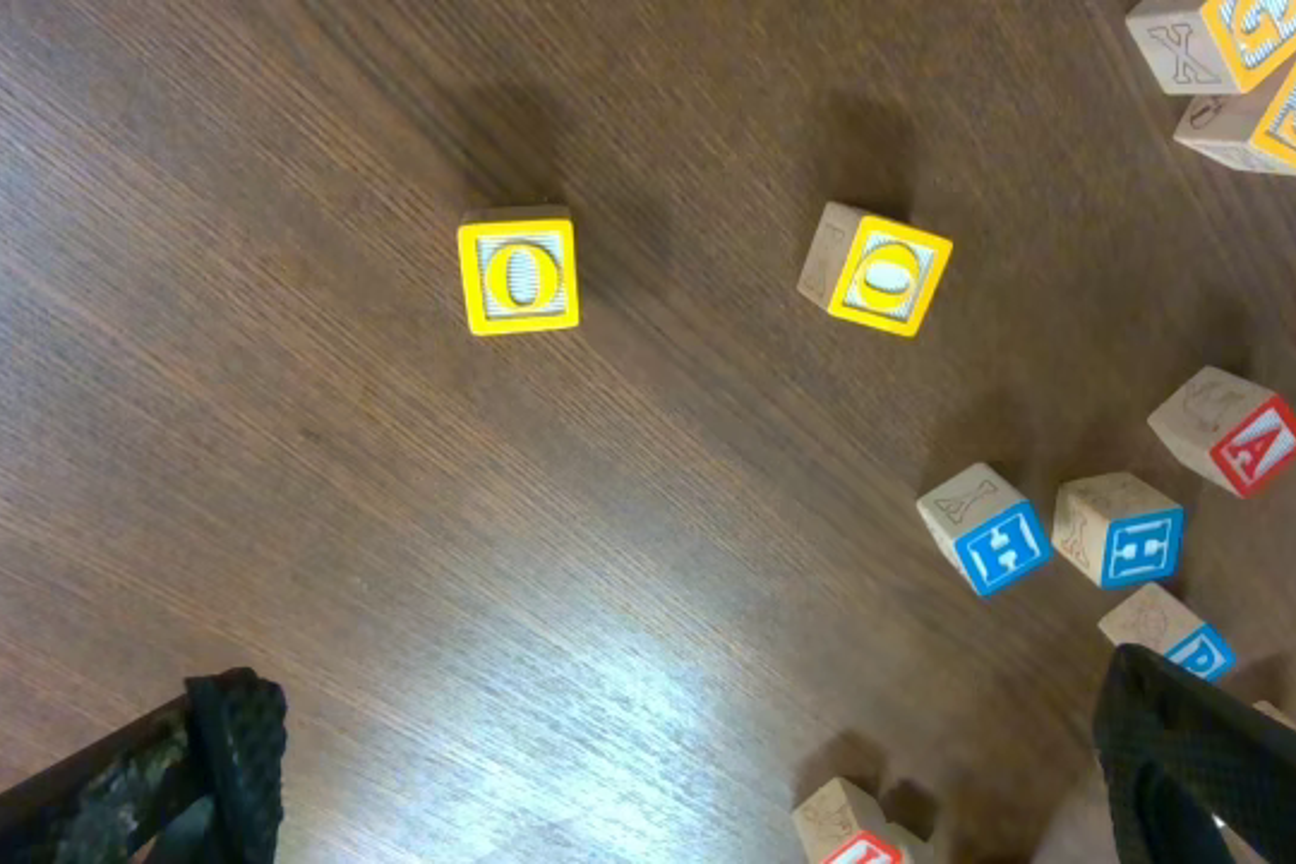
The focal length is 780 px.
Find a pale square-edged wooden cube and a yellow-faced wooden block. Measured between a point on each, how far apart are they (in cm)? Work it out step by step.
Pale square-edged wooden cube: at (1114, 514), depth ≈ 28.0 cm
Yellow-faced wooden block: at (517, 238), depth ≈ 20.7 cm
Difference across the image ≈ 21.7 cm
Depth difference = 28.0 - 20.7 = 7.3 cm
Straight-line distance = sqrt(difference across the image^2 + depth difference^2) = sqrt(21.7^2 + 7.3^2) = 22.9 cm
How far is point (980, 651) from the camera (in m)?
0.33
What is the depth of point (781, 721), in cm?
33.1
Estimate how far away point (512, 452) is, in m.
0.26
